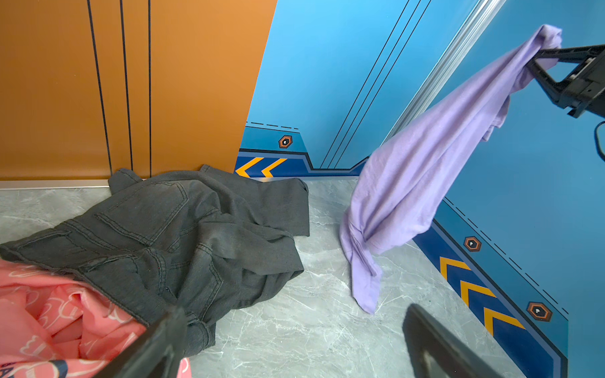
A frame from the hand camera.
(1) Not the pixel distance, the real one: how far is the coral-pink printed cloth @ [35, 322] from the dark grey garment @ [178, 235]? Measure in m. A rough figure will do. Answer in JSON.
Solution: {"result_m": 0.18}
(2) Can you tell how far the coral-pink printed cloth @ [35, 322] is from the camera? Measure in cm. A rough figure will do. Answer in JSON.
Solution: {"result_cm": 23}
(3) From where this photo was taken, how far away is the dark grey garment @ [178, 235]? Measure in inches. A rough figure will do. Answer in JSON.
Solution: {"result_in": 15}
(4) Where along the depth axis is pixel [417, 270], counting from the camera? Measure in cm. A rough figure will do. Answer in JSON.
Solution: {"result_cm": 68}
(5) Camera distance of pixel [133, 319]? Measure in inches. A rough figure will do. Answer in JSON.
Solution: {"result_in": 10}
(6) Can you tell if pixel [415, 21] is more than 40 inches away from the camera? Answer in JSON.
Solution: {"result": false}
